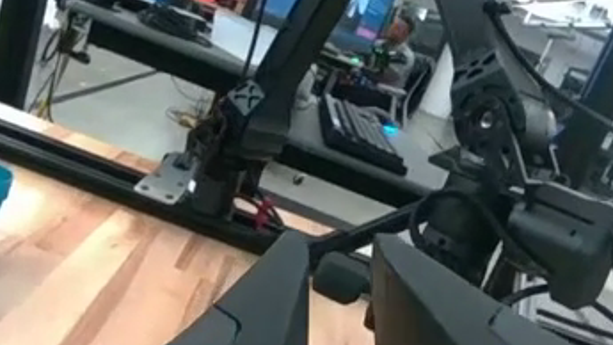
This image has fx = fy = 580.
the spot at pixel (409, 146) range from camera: 52.2 inches
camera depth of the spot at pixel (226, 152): 25.1 inches
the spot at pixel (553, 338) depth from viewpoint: 2.6 inches
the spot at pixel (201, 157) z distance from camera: 25.9 inches
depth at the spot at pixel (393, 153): 41.4 inches
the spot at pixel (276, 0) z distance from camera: 37.2 inches
